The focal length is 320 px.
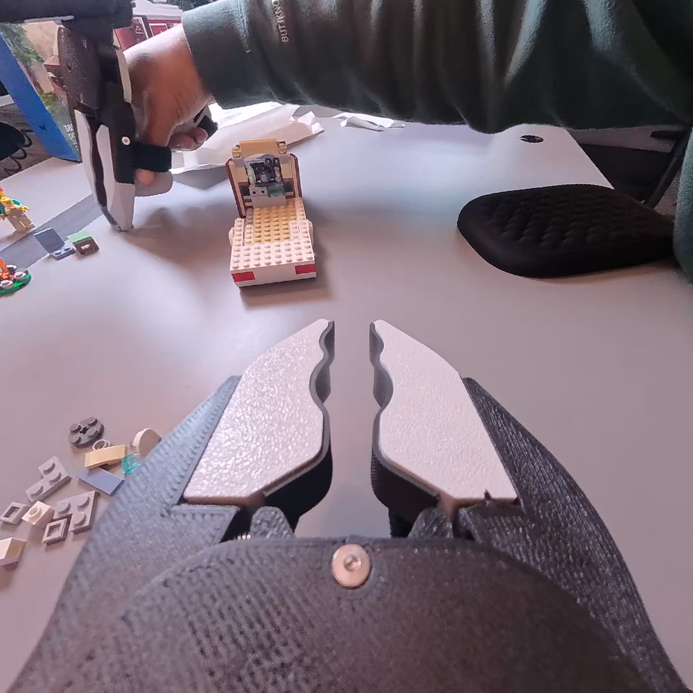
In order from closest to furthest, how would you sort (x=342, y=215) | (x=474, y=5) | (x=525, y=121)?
(x=474, y=5) < (x=525, y=121) < (x=342, y=215)

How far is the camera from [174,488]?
65 millimetres

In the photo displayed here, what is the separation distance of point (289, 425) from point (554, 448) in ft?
0.518

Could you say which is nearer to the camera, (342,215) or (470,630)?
(470,630)

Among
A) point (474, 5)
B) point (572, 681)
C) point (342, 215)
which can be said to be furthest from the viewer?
point (342, 215)

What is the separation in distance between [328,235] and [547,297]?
0.202 m

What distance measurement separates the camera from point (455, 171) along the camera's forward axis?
41.3cm

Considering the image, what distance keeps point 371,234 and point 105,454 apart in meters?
0.269

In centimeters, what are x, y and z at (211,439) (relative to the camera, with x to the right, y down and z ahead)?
(-3.1, 2.2, 7.6)

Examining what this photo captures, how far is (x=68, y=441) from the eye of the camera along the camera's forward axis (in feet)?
0.590

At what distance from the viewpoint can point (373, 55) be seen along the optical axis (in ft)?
0.808

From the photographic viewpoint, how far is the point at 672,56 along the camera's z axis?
0.669 feet

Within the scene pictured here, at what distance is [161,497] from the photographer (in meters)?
0.064

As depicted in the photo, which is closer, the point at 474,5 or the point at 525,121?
the point at 474,5

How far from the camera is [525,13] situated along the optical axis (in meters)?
0.210

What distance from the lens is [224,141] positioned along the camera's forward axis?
40.5 cm

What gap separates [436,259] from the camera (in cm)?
28.6

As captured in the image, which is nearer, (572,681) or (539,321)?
(572,681)

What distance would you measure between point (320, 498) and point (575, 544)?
5.1 cm

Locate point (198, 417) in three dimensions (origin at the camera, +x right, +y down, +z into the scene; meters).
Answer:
(-0.037, 0.018, 0.082)

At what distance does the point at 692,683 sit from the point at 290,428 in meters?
0.172

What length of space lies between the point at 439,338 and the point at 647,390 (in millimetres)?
126

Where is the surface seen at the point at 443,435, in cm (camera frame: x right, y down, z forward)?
(2.3, 2.1, 7.6)
